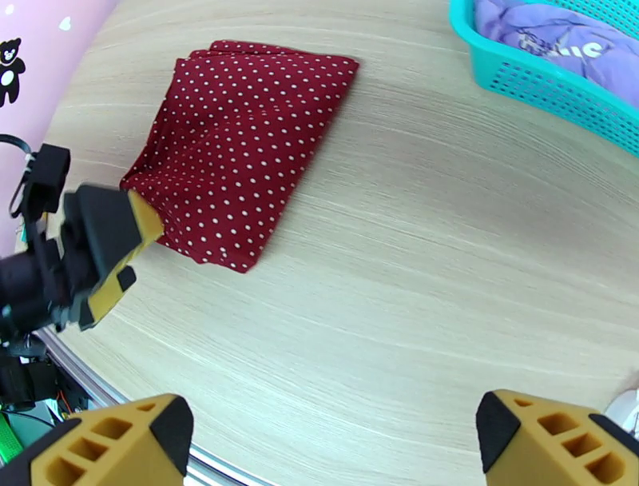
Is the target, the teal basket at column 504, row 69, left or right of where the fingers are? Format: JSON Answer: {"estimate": "right"}
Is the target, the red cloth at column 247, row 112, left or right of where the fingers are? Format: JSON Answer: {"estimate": "left"}
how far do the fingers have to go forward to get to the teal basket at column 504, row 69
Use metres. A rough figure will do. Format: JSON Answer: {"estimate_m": 0.21}
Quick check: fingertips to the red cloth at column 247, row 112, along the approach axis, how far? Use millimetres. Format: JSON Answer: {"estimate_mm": 288}
